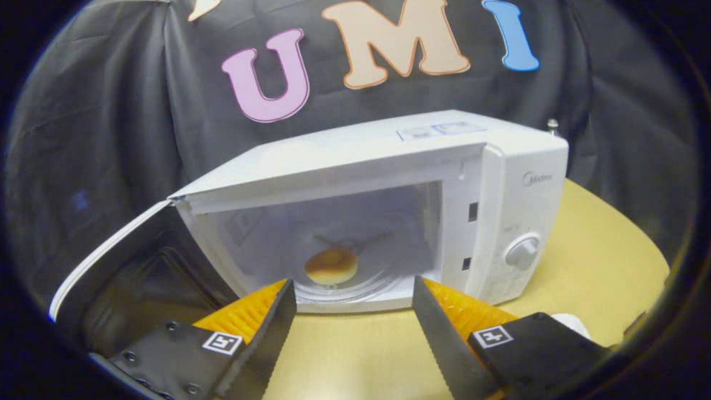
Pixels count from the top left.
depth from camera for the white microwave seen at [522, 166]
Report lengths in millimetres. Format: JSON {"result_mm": 147}
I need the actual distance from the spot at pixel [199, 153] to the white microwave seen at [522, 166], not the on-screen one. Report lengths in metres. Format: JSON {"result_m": 0.899}
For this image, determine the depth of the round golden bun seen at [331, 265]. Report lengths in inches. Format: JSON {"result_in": 13.2}
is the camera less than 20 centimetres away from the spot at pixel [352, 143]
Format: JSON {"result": false}
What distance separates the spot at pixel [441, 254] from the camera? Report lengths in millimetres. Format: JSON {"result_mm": 239}
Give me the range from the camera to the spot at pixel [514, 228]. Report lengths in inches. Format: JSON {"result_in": 6.9}
